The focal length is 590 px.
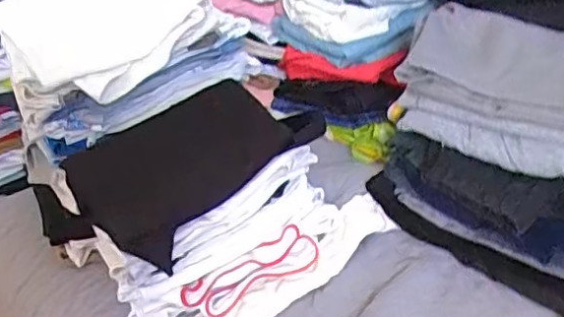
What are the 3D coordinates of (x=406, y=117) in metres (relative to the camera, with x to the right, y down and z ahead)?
(0.125, -0.041, 0.592)

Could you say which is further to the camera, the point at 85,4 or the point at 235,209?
the point at 85,4

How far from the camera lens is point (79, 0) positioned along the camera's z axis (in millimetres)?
808

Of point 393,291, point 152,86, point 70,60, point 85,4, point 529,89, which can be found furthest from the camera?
point 70,60

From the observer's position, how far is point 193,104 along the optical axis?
0.672m

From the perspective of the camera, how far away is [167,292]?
552 millimetres

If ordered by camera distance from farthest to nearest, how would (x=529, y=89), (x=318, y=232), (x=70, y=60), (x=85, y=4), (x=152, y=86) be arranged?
(x=70, y=60) > (x=85, y=4) > (x=152, y=86) > (x=318, y=232) > (x=529, y=89)

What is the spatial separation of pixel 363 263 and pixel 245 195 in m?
0.135

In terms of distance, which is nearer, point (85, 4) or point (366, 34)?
point (366, 34)

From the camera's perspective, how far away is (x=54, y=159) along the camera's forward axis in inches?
27.05

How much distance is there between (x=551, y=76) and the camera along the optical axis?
1.615 ft

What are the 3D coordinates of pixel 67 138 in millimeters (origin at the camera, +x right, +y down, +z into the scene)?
(-237, -22, 676)

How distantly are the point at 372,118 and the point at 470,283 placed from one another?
25.3 cm

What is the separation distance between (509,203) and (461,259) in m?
0.111

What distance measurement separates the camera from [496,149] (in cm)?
51.5

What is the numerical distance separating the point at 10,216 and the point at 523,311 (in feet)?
2.379

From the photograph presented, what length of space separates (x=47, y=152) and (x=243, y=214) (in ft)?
0.866

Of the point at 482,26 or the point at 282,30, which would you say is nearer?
the point at 482,26

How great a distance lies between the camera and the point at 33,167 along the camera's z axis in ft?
2.427

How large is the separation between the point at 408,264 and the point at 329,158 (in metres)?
0.196

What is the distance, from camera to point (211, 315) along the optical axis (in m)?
0.562

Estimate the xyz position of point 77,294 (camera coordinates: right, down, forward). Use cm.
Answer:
(-21.8, 14.6, 64.9)

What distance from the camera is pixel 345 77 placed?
0.734 meters
